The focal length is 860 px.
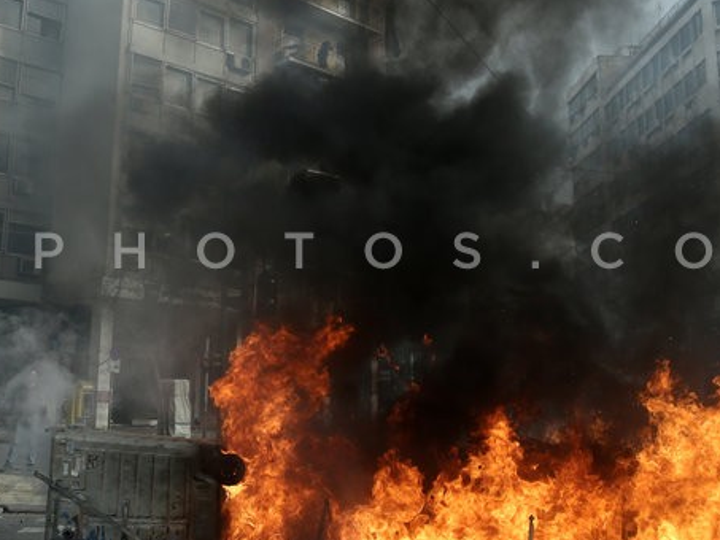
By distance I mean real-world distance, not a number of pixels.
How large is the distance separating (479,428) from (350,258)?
1.96 meters

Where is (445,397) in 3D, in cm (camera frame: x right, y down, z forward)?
(62, 94, 641)

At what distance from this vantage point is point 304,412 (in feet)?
20.2

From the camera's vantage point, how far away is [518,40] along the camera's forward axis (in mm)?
8405

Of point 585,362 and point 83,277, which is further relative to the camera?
point 83,277

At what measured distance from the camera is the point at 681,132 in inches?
324

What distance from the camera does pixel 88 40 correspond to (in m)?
17.7

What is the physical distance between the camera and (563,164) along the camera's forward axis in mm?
8495

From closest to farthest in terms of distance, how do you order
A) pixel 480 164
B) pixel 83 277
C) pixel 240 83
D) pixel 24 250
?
pixel 480 164 < pixel 240 83 < pixel 83 277 < pixel 24 250

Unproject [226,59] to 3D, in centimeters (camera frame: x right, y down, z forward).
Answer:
(-161, -254, 1018)

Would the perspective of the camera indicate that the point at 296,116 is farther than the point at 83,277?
No

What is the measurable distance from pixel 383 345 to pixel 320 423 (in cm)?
110

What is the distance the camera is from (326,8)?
29.2ft

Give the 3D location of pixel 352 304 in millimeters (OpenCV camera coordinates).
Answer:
(-77, 278, 7138)

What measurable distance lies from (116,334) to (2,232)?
863cm

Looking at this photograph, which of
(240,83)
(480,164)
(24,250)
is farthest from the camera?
(24,250)

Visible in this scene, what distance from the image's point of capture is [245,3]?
33.6 feet

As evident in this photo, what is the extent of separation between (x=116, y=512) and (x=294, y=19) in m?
5.71

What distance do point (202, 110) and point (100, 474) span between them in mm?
5130

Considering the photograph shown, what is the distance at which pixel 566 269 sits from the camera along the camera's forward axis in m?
7.85

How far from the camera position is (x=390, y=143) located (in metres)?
7.94

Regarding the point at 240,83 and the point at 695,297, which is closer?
the point at 695,297

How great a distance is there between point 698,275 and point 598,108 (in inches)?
91.6
